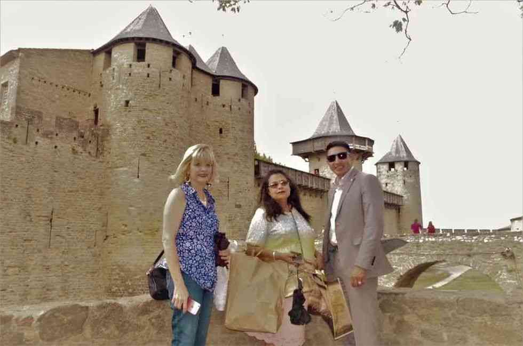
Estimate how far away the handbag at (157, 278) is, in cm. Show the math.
Endpoints: (162, 249), (165, 300)
Physical size ~ 29.7 cm
Size in the image = sqrt((165 - 162)**2 + (300 - 249)**2) = 51 px
Focal length ~ 390 px
Depth = focal length * physical size / size in the image = 390 * 29.7 / 51 = 227.1 cm
